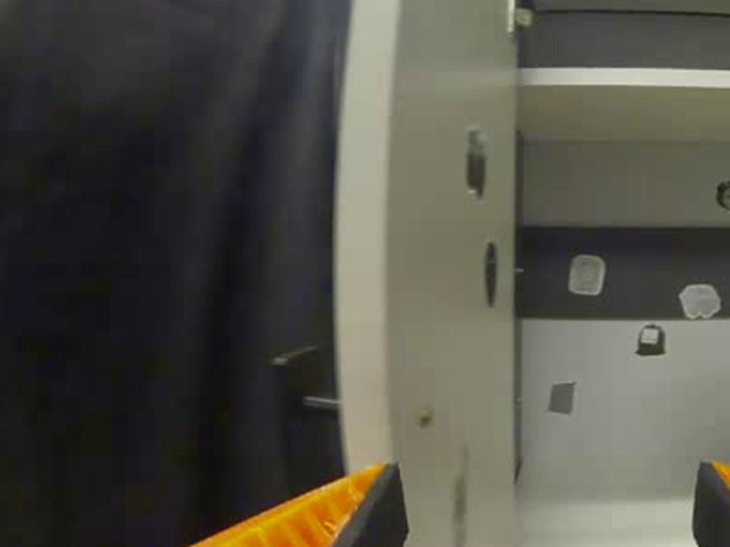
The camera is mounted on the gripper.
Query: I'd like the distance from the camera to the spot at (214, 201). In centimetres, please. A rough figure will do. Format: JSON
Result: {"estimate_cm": 85}
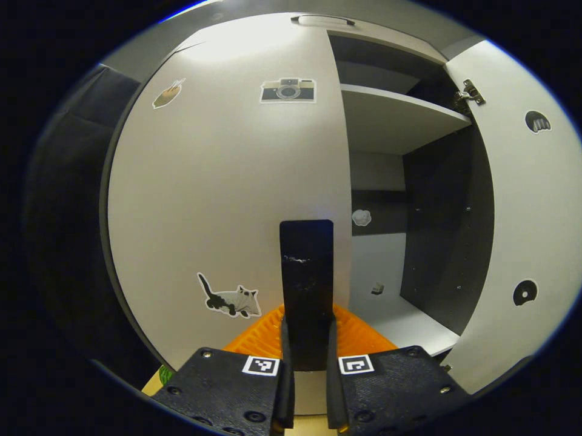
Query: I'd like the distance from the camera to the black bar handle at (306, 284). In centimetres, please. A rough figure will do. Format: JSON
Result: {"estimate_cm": 11}
